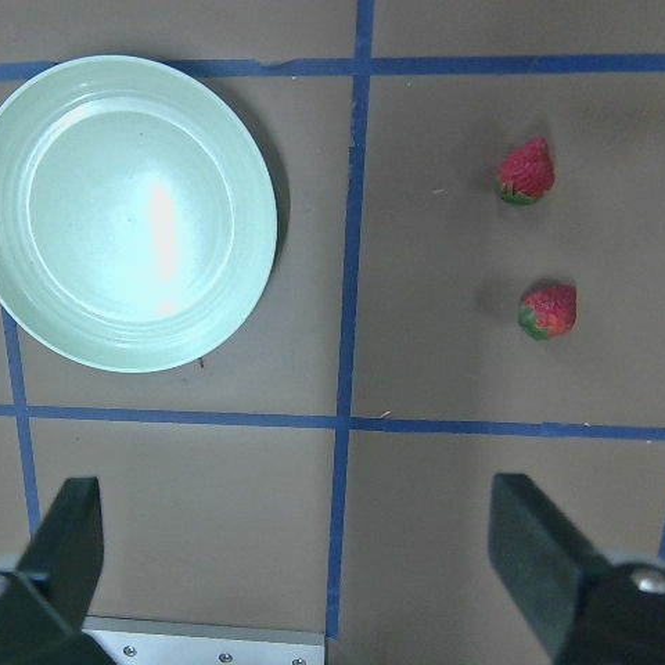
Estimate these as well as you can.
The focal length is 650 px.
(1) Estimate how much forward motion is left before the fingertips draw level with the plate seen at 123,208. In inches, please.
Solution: 10.9in
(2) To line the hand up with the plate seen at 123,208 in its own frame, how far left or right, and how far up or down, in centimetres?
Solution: left by 9.8cm; up by 6.2cm
